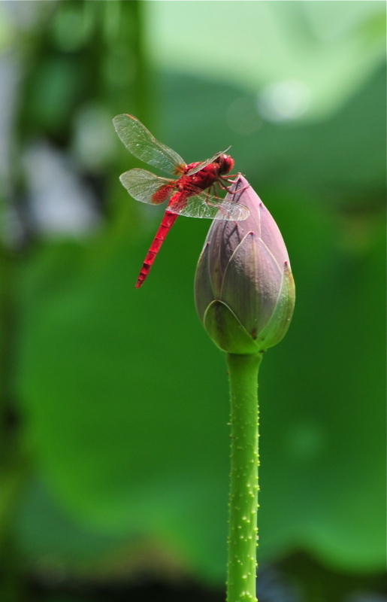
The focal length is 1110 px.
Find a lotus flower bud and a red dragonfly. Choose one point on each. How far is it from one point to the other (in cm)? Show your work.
Lotus flower bud: at (244, 280), depth ≈ 26.0 cm
Red dragonfly: at (177, 187), depth ≈ 34.1 cm
Offset in the image plane ≈ 3.4 cm
Depth offset = 34.1 - 26.0 = 8.1 cm
Distance = √(offset in the image plane² + depth offset²) = √(3.4² + 8.1²) = 8.8 cm
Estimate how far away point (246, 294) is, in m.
0.261
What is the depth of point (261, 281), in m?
0.260
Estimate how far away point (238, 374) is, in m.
0.260
